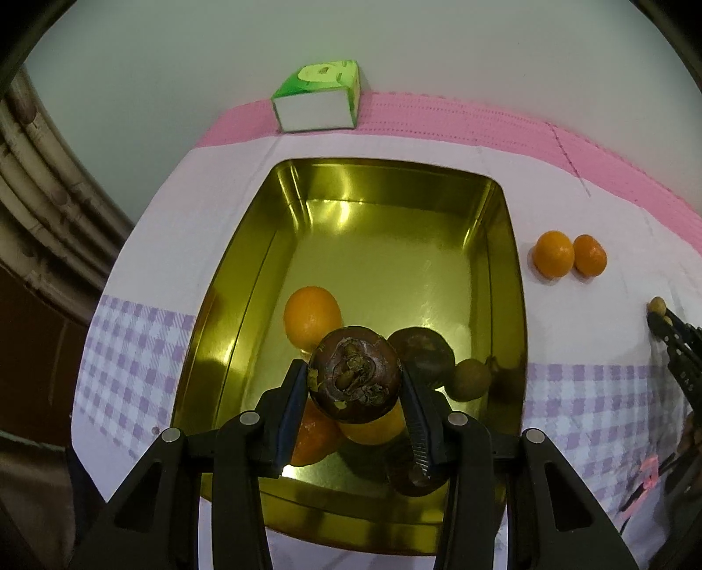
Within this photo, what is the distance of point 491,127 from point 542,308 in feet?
0.879

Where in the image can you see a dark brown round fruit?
[355,381]

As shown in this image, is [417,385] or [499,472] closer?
[499,472]

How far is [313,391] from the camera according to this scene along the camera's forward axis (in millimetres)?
105

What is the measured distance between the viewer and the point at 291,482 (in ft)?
0.438

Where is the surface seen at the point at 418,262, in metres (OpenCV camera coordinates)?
(0.049, -0.025, 0.194)

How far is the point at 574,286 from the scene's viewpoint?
6.83 inches

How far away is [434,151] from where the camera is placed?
0.837ft

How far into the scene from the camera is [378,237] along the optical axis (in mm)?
206

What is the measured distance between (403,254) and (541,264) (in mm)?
112

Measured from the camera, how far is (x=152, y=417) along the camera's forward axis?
155 mm

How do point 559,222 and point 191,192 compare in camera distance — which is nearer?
point 559,222

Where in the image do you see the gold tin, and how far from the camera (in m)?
(386, 245), 0.202 m

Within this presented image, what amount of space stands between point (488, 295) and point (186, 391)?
205mm

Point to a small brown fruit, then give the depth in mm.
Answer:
(470, 379), 134 mm

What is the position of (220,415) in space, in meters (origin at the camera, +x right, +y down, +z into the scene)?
(-0.088, 0.080, 0.152)

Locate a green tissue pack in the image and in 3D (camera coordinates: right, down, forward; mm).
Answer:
(318, 98), at (-39, -227, 248)

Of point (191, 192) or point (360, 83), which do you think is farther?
point (360, 83)

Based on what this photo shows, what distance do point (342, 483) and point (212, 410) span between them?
0.307 ft

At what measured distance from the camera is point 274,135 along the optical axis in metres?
0.296

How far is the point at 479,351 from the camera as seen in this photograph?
16.1 cm
